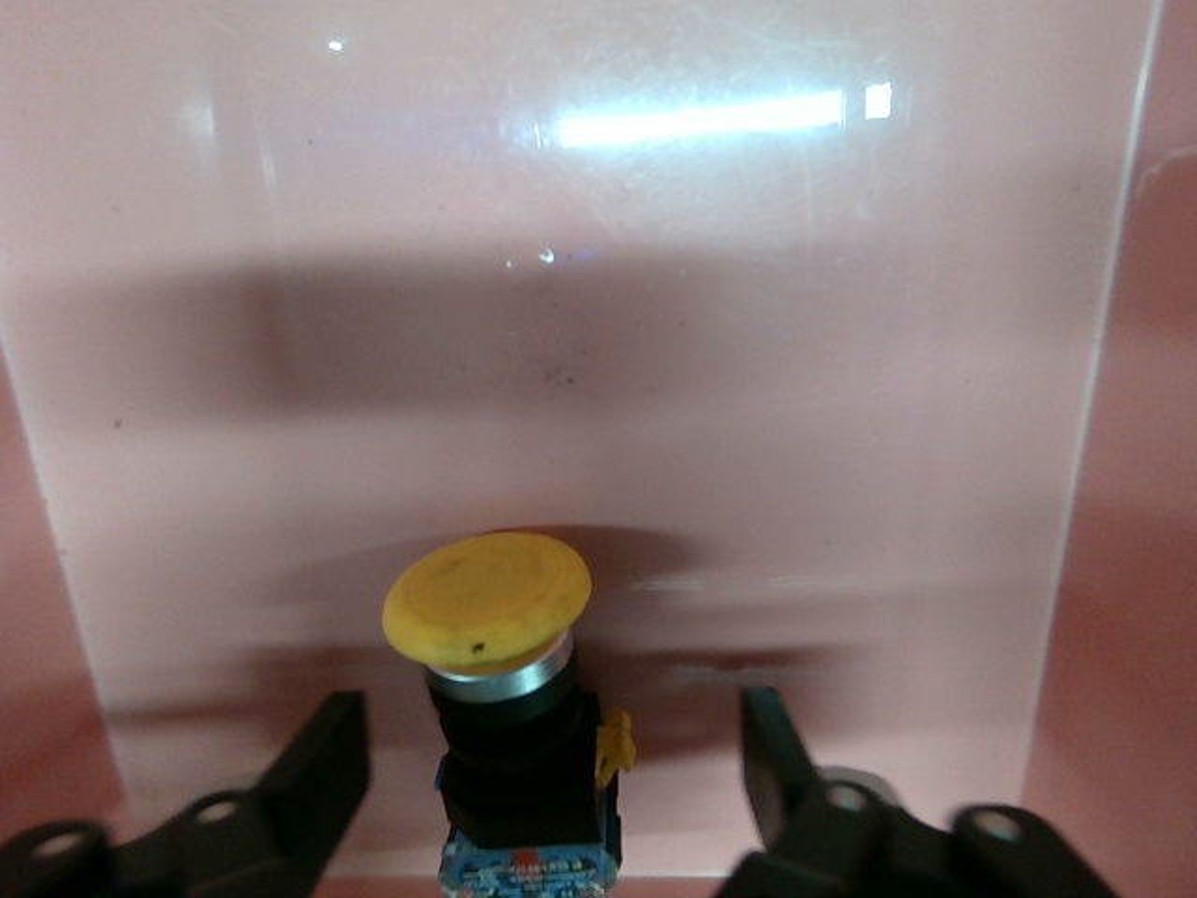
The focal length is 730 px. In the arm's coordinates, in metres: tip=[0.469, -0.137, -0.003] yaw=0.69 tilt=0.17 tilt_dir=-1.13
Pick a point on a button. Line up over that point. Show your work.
Button: pixel (511, 721)
Going straight down, the gripper lands at: (555, 715)
Gap right in the image ~ -0.005 m
Gap up in the image ~ 0.017 m
Image right, in the arm's axes = (cos(yaw), sin(yaw)) = (cos(0.69), sin(0.69)) = (0.771, 0.637)
Image up, in the arm's axes = (-sin(yaw), cos(yaw)) = (-0.637, 0.771)
Move = gap right * image right + gap up * image up = -0.005 * (0.771, 0.637) + 0.017 * (-0.637, 0.771) = (-0.015, 0.010) m
Target = tip + move = (0.469, -0.137) + (-0.015, 0.010) = (0.454, -0.127) m
Length of the move = sqrt((-0.015)**2 + 0.010**2) = 0.018 m
Lined up before moving (within 0.02 m)? 0.018 < 0.02, so yes
